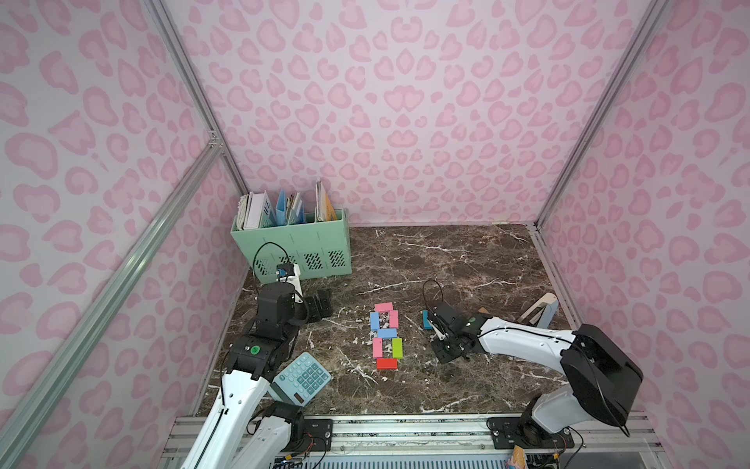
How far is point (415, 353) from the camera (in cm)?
89.2
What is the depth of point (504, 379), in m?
0.84
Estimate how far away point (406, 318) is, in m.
0.97
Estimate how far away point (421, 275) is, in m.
1.07
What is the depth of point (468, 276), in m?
1.07
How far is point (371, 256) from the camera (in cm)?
113.9
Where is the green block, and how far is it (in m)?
(397, 344), 0.903 m
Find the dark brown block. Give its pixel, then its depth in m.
(438, 305), 0.724 m
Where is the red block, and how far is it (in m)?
(384, 363), 0.867 m
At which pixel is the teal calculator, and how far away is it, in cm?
(300, 381), 82.0 cm
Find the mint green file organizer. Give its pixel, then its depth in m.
(321, 248), 0.954 m
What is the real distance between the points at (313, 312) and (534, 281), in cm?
80.1
